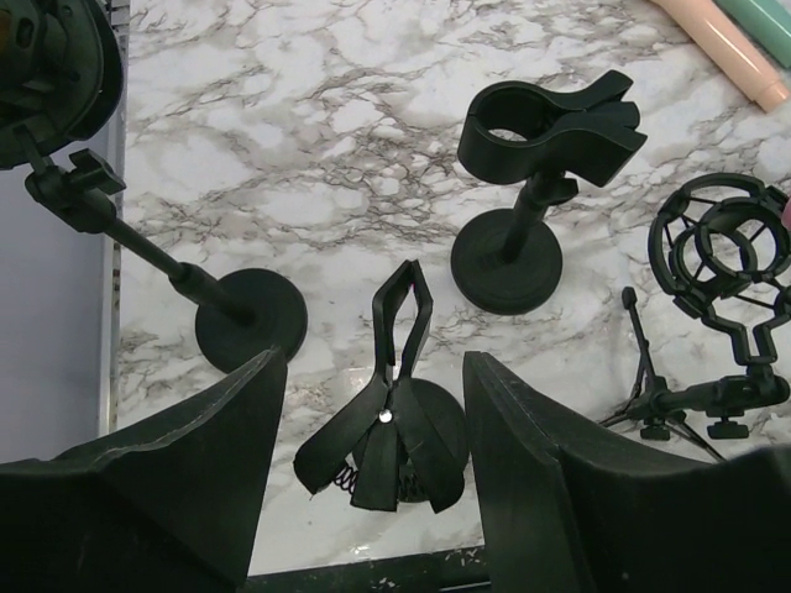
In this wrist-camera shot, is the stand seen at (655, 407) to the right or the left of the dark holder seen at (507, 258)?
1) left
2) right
2)

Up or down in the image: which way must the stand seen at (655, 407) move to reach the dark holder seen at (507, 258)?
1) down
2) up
2)

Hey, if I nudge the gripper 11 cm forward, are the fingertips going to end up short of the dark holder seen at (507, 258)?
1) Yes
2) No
1)

